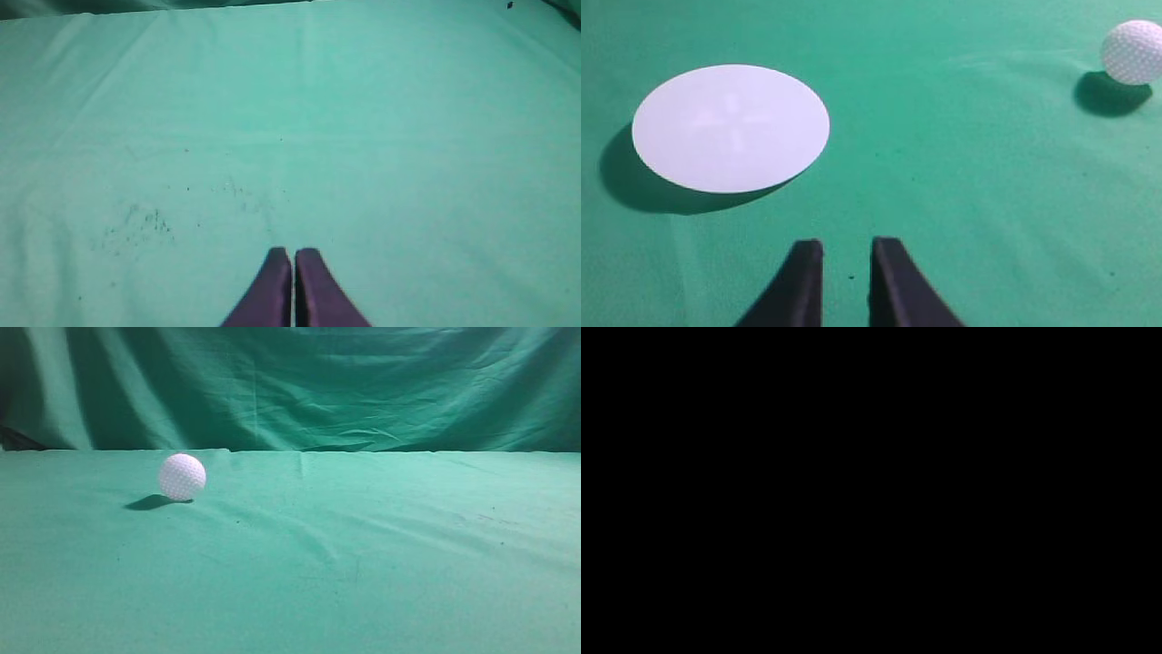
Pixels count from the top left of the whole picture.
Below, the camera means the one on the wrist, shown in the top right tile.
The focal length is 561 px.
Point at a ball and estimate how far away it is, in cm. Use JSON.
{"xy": [1138, 53], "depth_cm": 32.2}
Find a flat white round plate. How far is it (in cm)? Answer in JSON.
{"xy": [730, 128], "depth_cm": 31.7}
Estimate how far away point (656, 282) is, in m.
0.250
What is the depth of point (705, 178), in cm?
28.9
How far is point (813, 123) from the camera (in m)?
0.322
